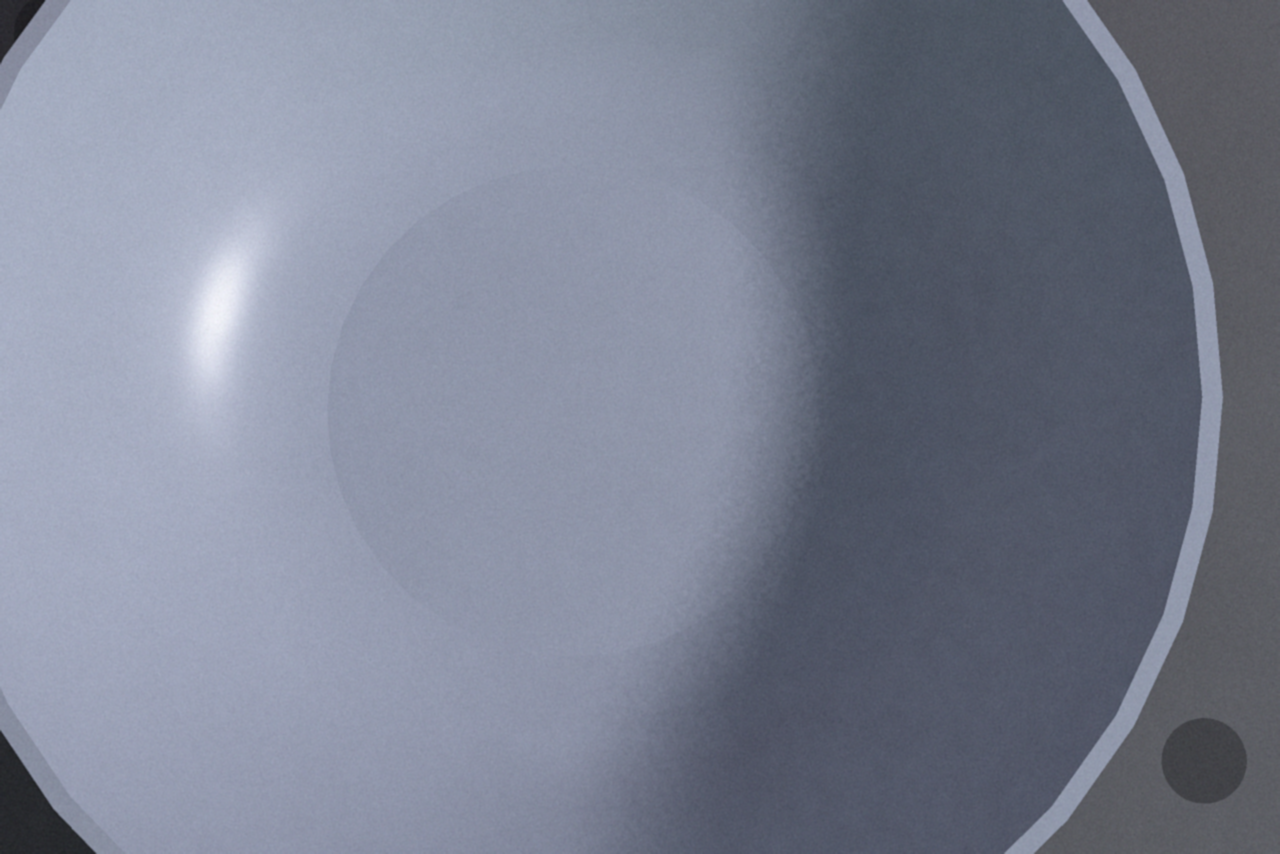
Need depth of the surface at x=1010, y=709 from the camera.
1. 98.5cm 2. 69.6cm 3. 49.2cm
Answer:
3.
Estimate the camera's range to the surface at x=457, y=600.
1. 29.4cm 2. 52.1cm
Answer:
2.
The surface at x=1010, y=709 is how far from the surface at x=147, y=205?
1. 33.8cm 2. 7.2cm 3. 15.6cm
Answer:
3.
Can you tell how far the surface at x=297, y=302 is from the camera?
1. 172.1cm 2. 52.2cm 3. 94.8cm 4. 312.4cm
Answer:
2.
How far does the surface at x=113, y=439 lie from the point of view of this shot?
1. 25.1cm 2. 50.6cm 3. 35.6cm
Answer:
2.
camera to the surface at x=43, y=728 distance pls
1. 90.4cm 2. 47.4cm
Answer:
2.
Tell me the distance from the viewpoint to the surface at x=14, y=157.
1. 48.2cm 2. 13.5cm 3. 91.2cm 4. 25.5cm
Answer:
1.
